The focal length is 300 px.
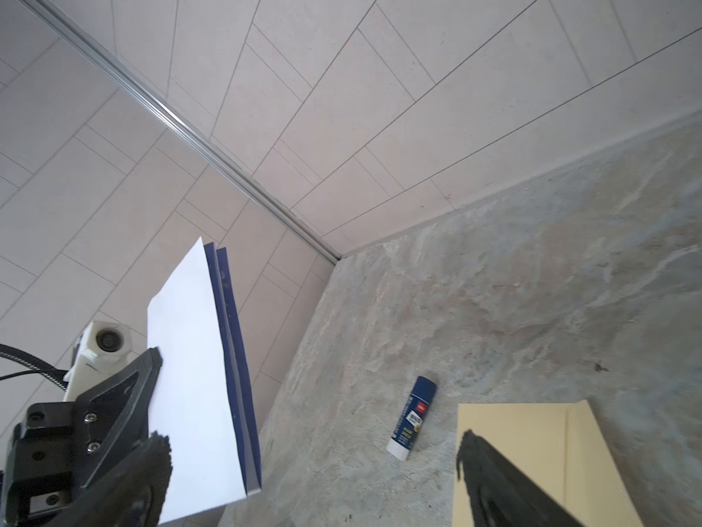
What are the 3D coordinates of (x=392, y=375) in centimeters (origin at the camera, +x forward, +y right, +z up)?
(46.3, 6.1, -16.5)

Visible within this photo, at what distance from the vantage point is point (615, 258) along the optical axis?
346 millimetres

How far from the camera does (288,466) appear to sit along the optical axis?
1.669 feet

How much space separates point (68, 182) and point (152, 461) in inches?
31.06

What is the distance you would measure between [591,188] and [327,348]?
49.3 cm

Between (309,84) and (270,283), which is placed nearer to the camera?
(309,84)

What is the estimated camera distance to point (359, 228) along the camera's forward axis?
80.2cm

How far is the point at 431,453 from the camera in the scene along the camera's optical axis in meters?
0.350

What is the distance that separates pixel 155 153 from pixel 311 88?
1.438 ft

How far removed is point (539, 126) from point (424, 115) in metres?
0.159

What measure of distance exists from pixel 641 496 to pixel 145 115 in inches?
38.91

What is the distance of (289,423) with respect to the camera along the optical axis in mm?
581

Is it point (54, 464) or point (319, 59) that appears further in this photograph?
point (319, 59)

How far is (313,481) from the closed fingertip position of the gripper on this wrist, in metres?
0.449

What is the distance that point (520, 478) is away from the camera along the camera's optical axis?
7.2 centimetres

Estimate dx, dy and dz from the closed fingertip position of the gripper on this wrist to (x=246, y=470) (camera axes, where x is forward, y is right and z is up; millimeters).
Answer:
(25, -31, -25)

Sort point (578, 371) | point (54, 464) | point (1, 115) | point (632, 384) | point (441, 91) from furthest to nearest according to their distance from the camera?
point (1, 115) > point (441, 91) > point (578, 371) > point (632, 384) > point (54, 464)

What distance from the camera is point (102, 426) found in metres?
0.171

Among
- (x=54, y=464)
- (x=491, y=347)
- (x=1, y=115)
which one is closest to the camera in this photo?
(x=54, y=464)

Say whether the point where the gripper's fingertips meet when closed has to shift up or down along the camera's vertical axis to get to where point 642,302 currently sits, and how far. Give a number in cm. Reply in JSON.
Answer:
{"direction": "up", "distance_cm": 2.2}

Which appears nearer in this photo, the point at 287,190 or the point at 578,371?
the point at 578,371

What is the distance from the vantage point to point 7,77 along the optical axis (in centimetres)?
55.0

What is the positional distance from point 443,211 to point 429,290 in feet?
0.667

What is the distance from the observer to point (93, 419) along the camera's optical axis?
6.72 inches

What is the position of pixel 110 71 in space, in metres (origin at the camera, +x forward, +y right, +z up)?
(0.651, -0.565, 0.419)

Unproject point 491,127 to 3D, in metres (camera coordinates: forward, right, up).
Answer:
(0.494, 0.206, 0.190)

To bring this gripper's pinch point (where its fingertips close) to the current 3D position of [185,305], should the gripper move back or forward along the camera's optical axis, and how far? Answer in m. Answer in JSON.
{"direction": "forward", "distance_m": 0.075}
